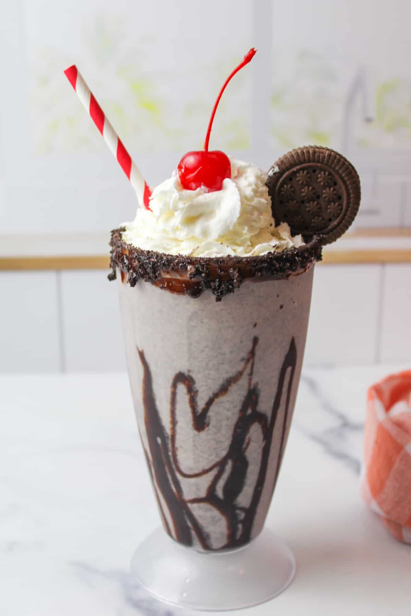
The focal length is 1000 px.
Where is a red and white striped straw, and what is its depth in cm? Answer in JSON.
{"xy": [110, 135], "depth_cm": 47.1}
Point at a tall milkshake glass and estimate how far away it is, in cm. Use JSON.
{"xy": [214, 416], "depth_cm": 45.7}
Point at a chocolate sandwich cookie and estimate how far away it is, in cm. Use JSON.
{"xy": [315, 192], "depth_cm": 47.0}
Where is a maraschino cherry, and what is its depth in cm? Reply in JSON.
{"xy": [206, 159], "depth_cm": 45.2}
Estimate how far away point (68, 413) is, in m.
0.63
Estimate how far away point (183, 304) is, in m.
0.44
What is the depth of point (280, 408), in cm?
47.3
